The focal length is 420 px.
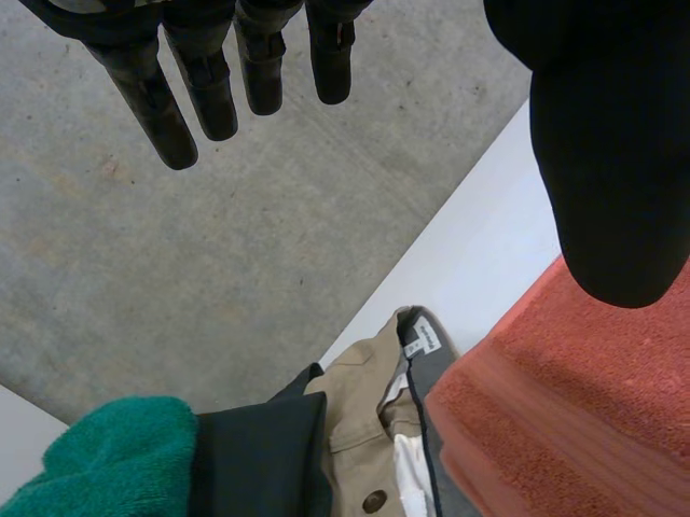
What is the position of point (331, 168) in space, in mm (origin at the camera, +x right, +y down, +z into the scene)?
(-22, -143, 646)

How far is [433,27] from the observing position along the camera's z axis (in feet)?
2.163

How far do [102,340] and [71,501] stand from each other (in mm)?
405

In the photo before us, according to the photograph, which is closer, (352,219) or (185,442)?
(185,442)

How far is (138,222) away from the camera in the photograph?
1.946ft

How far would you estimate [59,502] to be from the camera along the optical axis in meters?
0.242

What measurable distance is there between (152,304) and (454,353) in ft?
1.460

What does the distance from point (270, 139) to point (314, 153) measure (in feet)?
0.223

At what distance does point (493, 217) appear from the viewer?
1.631 feet

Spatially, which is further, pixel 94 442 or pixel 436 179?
pixel 436 179

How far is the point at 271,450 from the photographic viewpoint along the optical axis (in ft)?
1.053

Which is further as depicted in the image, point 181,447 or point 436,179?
point 436,179

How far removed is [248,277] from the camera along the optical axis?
0.633m

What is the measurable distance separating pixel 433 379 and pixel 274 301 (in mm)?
354

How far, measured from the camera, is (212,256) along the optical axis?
62.0cm

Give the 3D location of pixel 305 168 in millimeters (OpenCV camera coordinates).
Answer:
(-61, -141, 637)

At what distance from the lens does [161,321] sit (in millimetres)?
612

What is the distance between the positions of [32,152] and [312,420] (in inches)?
20.53

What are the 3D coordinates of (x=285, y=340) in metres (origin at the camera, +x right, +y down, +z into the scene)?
(-0.094, 0.122, 0.654)

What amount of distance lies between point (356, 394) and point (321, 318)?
279 mm

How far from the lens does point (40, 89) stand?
0.552 meters
